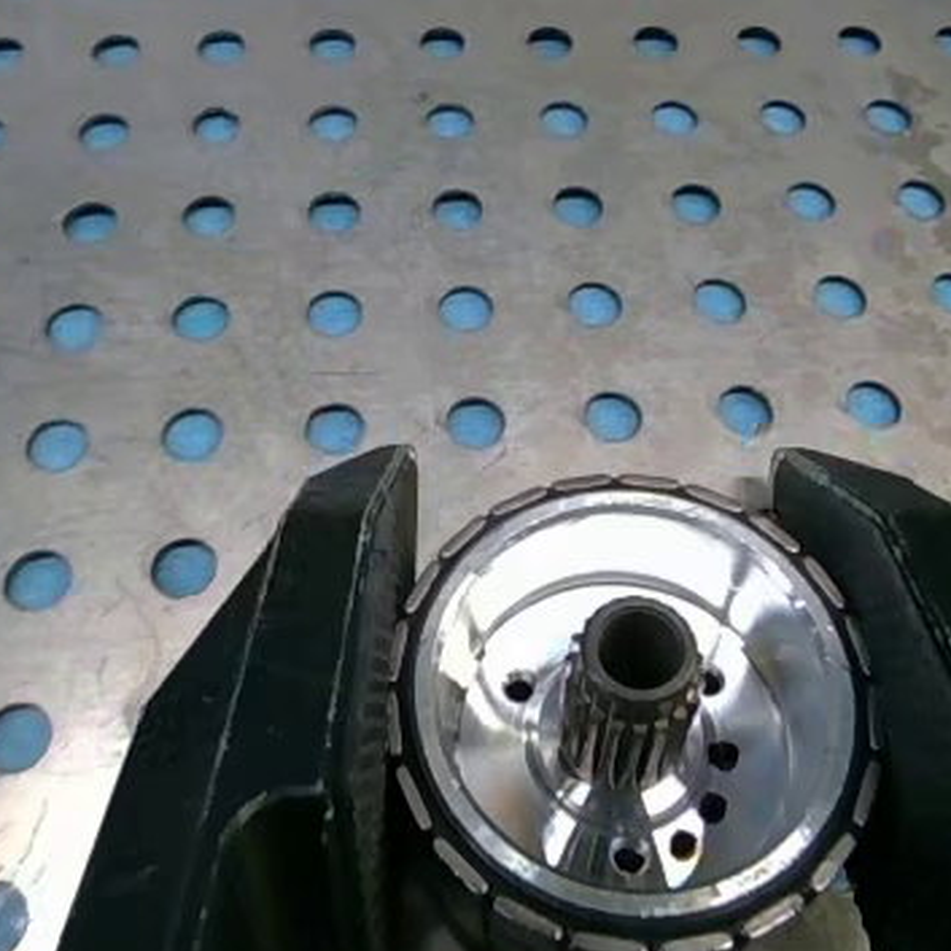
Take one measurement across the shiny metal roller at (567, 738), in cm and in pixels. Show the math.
Real size ≈ 3.4 cm
Endpoints: (400, 749), (866, 720)
Size in the image = √((866 − 400)² + (749 − 720)²) = 467 px
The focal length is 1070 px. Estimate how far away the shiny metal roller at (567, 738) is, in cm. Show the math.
Distance from the camera = focal length × real size ÷ size in the image = 1070 × 3.4 ÷ 467 = 7.8 cm
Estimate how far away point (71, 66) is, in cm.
15.1
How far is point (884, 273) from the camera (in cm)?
14.1
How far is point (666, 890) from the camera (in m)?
0.075
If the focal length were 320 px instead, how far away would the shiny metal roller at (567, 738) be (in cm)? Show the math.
Distance from the camera = focal length × real size ÷ size in the image = 320 × 3.4 ÷ 467 = 2.3 cm
